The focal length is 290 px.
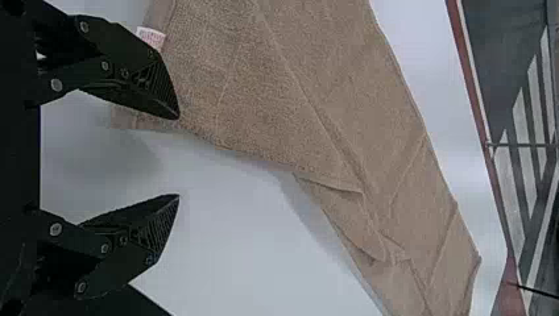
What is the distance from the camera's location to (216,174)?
0.777 ft

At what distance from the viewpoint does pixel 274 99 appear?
0.256 metres

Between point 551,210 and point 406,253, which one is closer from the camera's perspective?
point 406,253

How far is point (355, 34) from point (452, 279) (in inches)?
20.40

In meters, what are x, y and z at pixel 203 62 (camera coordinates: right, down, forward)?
(-0.058, -0.073, 0.219)

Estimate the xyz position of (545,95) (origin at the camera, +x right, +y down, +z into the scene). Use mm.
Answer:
(4629, -1073, 4932)

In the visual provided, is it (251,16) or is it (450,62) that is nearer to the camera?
(251,16)

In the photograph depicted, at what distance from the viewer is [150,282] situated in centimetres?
20.7

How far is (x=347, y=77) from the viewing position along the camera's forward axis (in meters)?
0.324

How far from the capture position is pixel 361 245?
13.56 inches

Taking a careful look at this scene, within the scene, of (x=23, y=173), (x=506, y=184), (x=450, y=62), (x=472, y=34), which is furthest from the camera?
(x=506, y=184)

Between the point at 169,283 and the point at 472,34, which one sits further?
the point at 472,34

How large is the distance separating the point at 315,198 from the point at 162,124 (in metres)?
0.170

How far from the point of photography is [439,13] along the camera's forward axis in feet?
1.552

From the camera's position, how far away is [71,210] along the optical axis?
175 mm

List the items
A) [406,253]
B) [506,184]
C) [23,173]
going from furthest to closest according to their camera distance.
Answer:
[506,184]
[406,253]
[23,173]

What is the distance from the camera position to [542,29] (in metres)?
4.601

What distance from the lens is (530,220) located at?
185.80 inches

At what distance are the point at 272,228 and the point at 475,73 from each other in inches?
132.37

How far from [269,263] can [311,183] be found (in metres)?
0.089

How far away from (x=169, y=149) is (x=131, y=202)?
45 millimetres

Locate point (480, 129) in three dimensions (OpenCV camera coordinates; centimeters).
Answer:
(212.7, -28.8, 299.5)

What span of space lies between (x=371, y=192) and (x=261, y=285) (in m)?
0.176
